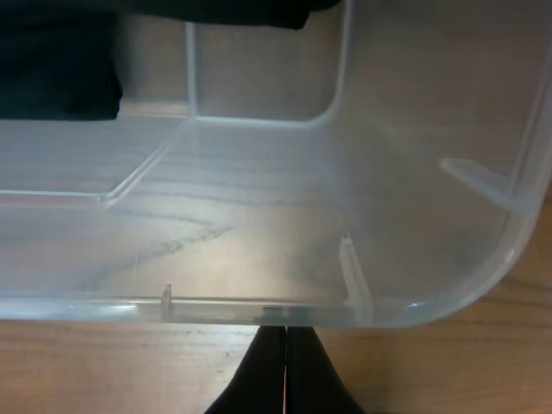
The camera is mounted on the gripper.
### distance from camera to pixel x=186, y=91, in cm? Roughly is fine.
19 cm.

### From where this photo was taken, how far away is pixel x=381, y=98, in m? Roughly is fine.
0.20 m.

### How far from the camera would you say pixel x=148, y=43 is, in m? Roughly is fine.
0.18 m.

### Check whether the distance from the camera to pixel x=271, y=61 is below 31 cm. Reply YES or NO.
YES.

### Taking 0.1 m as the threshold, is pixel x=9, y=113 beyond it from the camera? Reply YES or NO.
YES.

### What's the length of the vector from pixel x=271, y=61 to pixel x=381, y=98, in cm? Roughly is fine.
6 cm.

